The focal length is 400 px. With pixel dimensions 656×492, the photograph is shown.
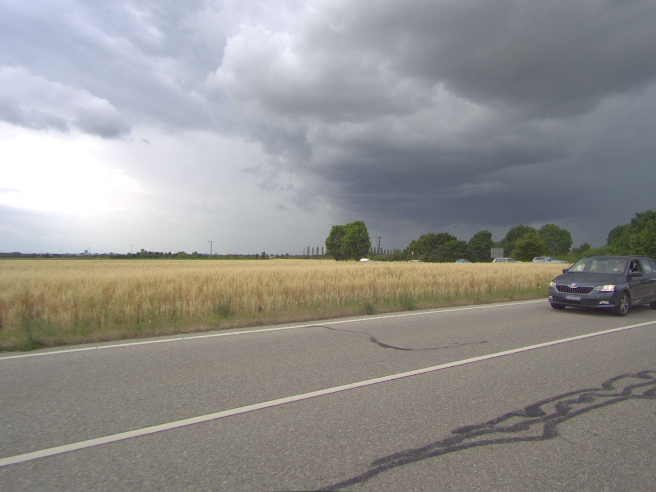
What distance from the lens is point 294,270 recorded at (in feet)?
39.1

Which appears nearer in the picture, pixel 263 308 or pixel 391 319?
pixel 391 319

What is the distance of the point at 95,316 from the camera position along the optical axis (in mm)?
7953

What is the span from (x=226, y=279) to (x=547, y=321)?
7.53 m

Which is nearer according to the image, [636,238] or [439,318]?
[439,318]

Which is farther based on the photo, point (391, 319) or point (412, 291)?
point (412, 291)

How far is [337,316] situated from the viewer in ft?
29.7

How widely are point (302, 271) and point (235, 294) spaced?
2.66m

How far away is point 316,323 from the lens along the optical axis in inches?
327

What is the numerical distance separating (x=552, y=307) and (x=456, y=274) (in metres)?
4.37

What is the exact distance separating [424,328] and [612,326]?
3789 millimetres

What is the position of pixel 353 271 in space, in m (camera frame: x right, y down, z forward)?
(0.83, 0.79, 13.20)

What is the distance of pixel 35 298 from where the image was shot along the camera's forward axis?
7920 millimetres

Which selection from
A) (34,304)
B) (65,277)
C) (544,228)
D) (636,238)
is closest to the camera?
(34,304)

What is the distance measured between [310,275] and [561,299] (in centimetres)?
722

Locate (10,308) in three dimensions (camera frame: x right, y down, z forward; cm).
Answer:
(-614, 117, 758)

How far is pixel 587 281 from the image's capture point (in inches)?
422

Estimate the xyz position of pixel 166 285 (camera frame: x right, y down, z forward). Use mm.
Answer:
(-3768, 889, 9255)

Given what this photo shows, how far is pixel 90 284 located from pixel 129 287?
78 centimetres

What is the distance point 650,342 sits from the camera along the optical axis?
6.76 m

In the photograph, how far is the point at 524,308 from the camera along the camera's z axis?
10515 millimetres

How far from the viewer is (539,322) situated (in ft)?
28.7

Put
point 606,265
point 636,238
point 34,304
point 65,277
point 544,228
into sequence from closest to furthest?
point 34,304
point 65,277
point 606,265
point 636,238
point 544,228
